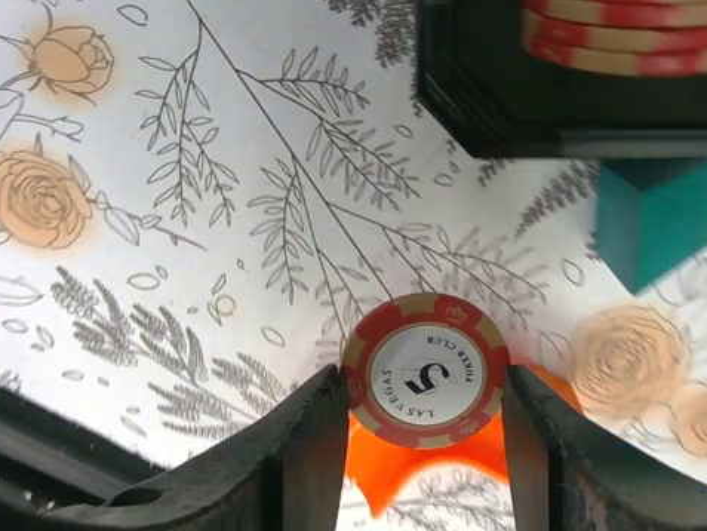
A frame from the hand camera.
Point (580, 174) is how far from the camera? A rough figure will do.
17 cm
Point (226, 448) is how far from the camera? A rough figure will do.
10 cm
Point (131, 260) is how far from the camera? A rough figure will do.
19 cm
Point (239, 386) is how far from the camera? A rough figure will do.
20 cm
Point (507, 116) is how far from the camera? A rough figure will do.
12 cm
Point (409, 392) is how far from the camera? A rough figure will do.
15 cm
